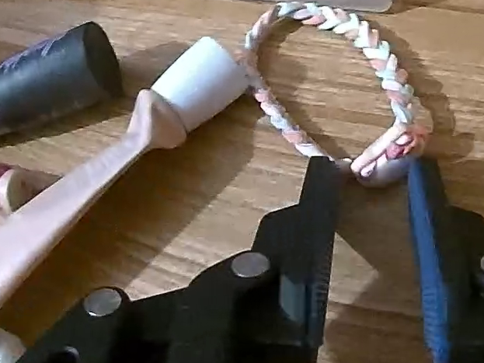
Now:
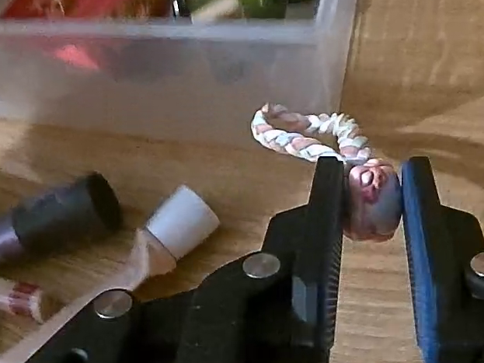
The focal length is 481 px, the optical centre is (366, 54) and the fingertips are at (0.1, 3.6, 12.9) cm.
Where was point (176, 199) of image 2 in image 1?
[196, 50]
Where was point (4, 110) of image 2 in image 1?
out of view
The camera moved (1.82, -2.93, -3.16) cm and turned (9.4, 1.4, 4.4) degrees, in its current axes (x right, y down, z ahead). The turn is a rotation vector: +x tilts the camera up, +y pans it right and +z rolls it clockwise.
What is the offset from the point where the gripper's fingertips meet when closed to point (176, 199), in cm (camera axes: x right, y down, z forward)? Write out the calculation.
In image 1: (196, 50)
Lens distortion: too large to triangulate
Depth ≈ 16.6 cm
Right of the camera ≈ -7.2 cm
Down from the camera ≈ 5.5 cm
From the fingertips = (right, down, depth) - fingertips = (-7.2, 5.5, 16.6) - (0.1, 3.6, 12.9) = (-7.3, 1.9, 3.7) cm
If I closed now, would that point be between the fingertips? no
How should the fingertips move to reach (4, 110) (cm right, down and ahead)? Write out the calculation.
In image 1: out of view, so can't triangulate
Depth ≈ 21.6 cm
Right of the camera ≈ -20.7 cm
Down from the camera ≈ 3.2 cm
From the fingertips = (right, down, depth) - fingertips = (-20.7, 3.2, 21.6) - (0.1, 3.6, 12.9) = (-20.8, -0.4, 8.7) cm
If I closed now, would that point be between the fingertips? no
